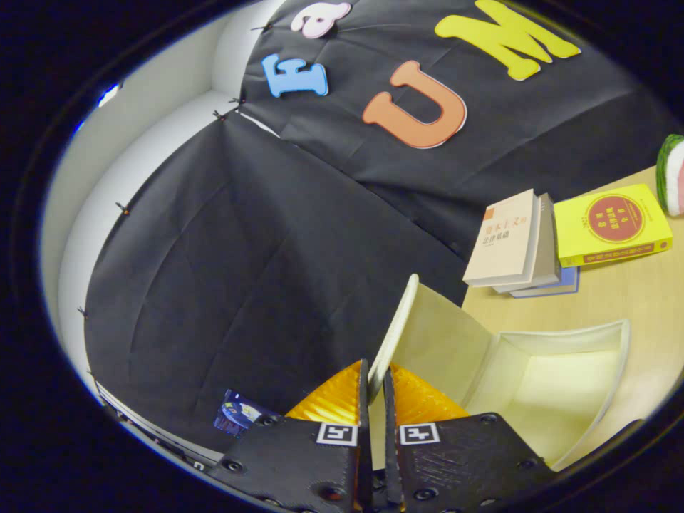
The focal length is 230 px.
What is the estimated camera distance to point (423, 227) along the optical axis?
3.208ft

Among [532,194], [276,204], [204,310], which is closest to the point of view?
[532,194]

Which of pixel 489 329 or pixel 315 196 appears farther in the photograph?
pixel 315 196

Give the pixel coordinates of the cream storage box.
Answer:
[561,385]

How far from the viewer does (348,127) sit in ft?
2.618

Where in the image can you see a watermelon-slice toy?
(682,175)

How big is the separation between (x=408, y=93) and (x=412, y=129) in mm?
160

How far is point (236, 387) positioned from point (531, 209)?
118.2cm

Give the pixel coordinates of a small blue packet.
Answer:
(238, 412)

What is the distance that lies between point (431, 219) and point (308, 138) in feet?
2.329

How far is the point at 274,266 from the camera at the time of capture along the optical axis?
2.849ft

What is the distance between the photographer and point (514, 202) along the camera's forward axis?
18.17 inches

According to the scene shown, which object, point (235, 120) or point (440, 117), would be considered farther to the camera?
point (235, 120)

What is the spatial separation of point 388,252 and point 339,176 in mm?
447

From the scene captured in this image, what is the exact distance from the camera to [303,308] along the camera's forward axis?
0.848 m

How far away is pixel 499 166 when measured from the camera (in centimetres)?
55.1

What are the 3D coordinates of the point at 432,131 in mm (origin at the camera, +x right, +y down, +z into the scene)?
(276, -485, 614)

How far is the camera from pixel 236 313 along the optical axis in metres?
0.795

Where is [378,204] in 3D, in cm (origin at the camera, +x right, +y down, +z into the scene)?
(15.3, -25.7, 96.6)

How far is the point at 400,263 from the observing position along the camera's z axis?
3.034 ft

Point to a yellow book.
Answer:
(609, 225)
